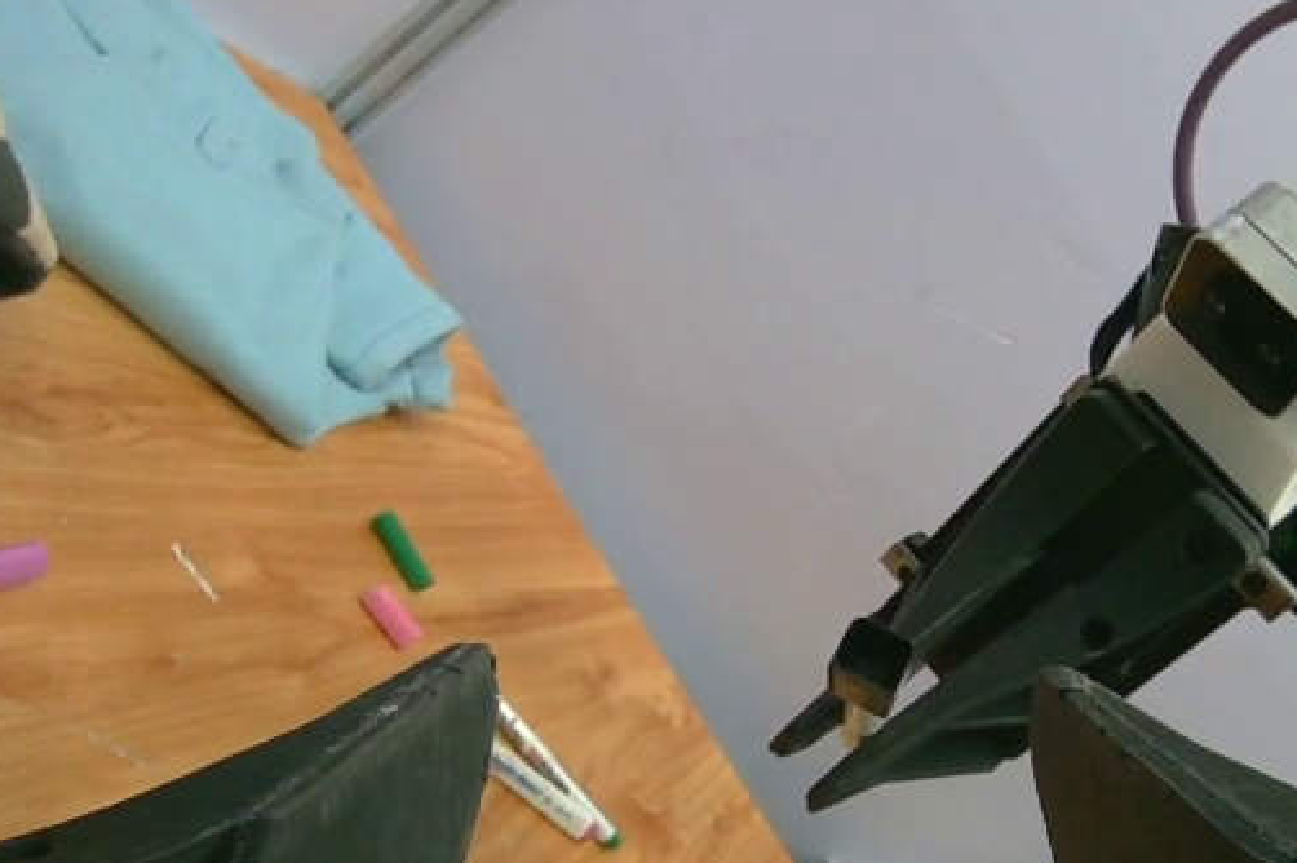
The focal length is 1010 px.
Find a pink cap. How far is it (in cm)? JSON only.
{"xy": [378, 600], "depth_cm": 45.3}
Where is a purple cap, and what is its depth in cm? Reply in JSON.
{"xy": [11, 564], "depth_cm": 29.6}
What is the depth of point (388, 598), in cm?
45.7
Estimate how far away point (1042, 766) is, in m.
0.14
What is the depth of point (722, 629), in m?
0.78
